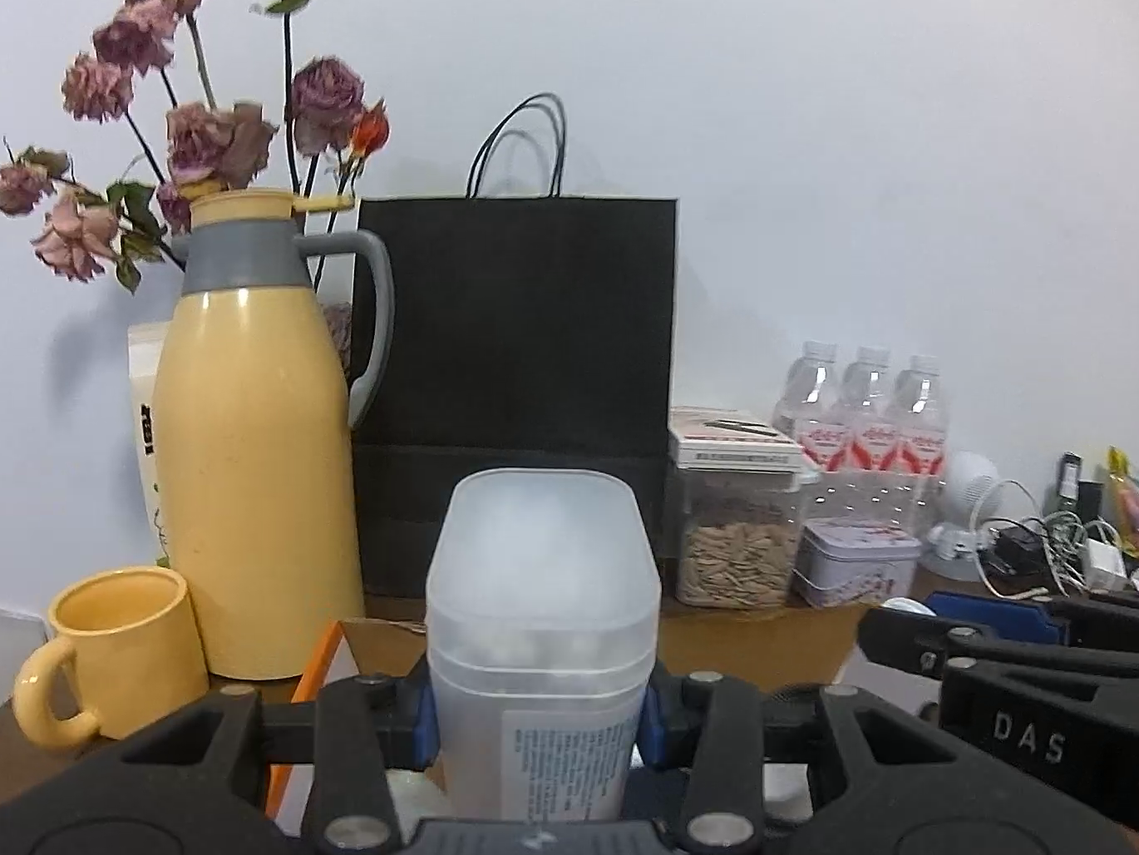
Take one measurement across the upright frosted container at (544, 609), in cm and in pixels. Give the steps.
Actual size ≈ 4.1 cm
Edge pixels: (427, 642), (657, 648)
Apparent size = √((657 − 427)² + (648 − 642)²) = 230 px
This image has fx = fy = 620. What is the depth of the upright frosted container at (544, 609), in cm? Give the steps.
Depth = focal length × actual size / apparent size = 620 × 4.1 / 230 = 11.1 cm
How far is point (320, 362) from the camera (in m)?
0.366
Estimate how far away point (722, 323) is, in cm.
56.6
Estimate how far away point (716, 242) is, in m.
0.544
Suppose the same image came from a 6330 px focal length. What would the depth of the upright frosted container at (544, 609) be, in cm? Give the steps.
Depth = focal length × actual size / apparent size = 6330 × 4.1 / 230 = 112.8 cm
